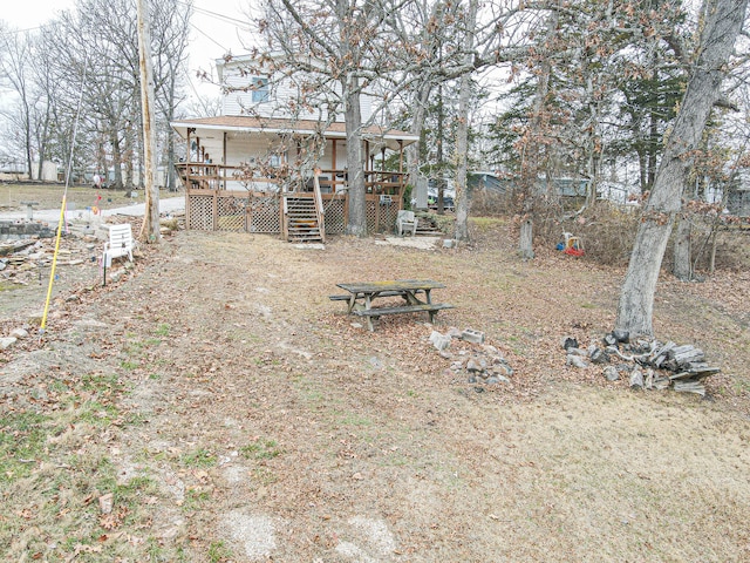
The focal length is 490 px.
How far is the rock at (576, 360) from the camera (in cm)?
729.9
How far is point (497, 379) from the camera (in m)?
6.412
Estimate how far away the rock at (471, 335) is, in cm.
743.8
